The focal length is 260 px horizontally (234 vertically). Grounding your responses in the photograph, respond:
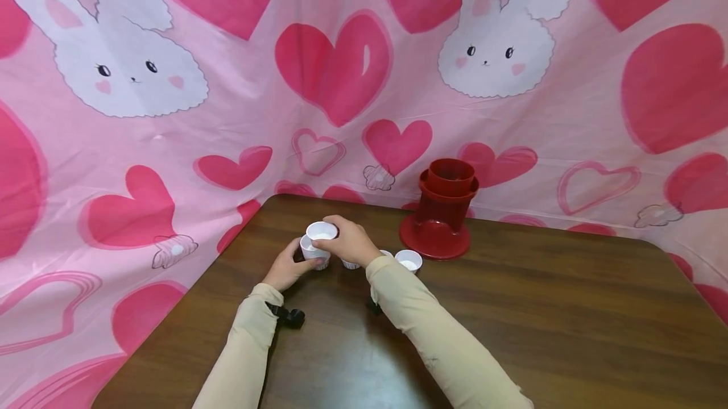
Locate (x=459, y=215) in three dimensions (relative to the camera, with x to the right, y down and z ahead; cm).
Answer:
(21.7, 3.1, 60.2)

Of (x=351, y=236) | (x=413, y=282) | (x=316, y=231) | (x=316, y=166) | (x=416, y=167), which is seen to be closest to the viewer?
(x=413, y=282)

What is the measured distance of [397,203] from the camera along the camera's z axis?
2.363ft

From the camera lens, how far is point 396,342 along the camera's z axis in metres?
0.451

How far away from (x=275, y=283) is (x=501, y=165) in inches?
20.67

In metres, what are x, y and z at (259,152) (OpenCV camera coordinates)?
(-0.229, -0.123, 0.573)

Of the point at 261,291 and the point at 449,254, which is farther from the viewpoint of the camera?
the point at 449,254

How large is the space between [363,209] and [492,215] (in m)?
0.337

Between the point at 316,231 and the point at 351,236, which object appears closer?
the point at 351,236

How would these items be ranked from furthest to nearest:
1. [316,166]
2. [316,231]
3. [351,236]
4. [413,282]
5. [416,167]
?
[316,166] > [416,167] > [316,231] > [351,236] > [413,282]

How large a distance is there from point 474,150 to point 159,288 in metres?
0.685

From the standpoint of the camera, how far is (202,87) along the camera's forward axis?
422mm

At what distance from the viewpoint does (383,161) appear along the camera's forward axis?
0.636 m

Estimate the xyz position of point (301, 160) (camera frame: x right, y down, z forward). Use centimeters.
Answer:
(-16.3, -12.4, 68.3)

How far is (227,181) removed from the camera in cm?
58.1

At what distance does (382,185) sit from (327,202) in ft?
0.658

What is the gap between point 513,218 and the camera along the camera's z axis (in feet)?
2.190

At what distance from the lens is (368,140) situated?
615 mm

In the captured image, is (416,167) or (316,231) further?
(416,167)

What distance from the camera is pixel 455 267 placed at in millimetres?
585

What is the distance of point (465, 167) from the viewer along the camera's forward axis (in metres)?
0.516

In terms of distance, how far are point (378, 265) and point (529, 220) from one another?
46.8 cm

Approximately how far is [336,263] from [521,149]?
1.544 ft
